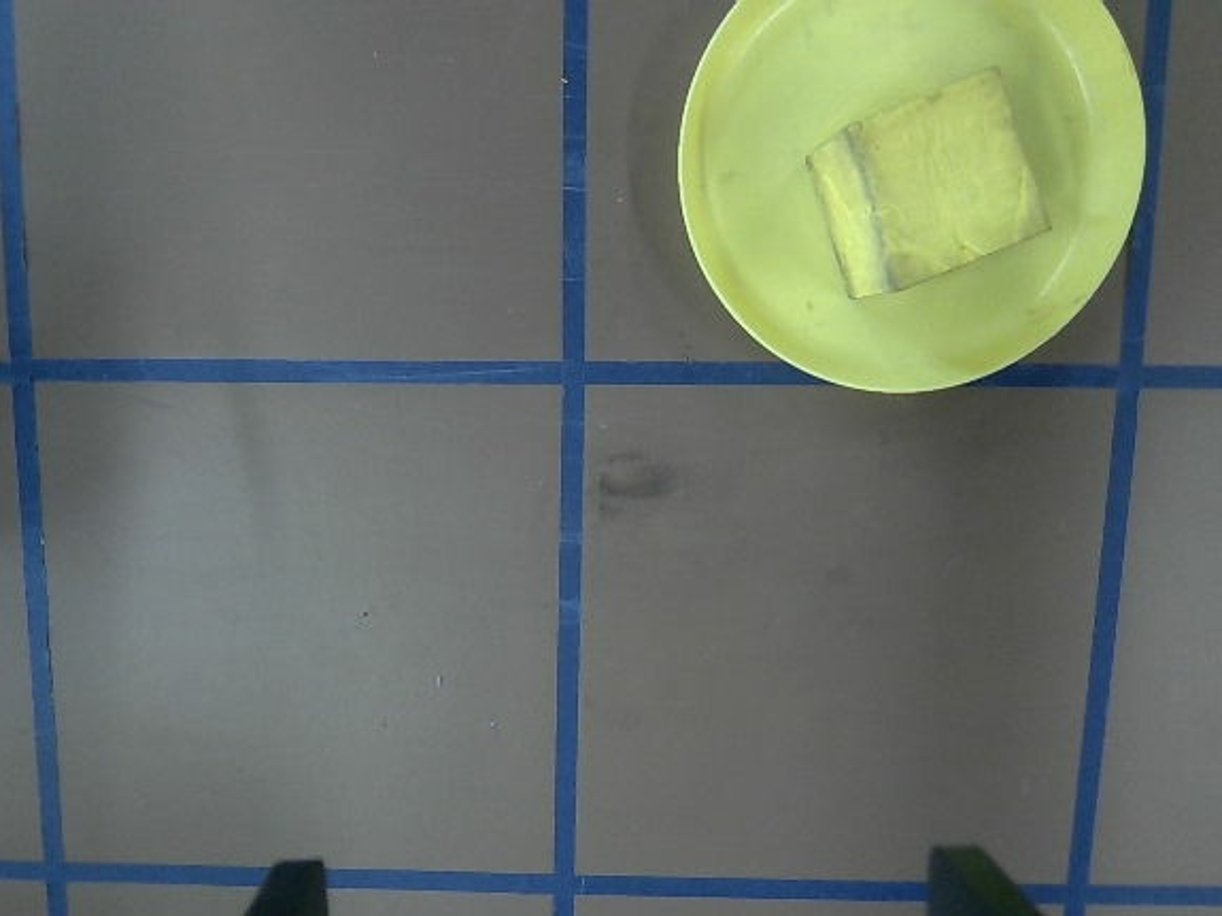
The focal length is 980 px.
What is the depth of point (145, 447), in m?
0.434
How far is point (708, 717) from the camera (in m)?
0.446
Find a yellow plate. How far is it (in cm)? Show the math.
Location: (793, 69)
Edge pixels: (681, 196), (1138, 196)
Span in pixels = 1138 - 681 = 457 px
Real span ≈ 18.2 cm
Depth = focal length · real span / span in pixels = 980 · 18.2 / 457 = 39.0 cm
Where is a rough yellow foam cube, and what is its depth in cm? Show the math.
Location: (927, 190)
Edge pixels: (829, 225), (1020, 149)
Span in pixels = √((1020 - 829)² + (225 - 149)²) = 206 px
Real span ≈ 7.4 cm
Depth = focal length · real span / span in pixels = 980 · 7.4 / 206 = 35.2 cm
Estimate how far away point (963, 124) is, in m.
0.343
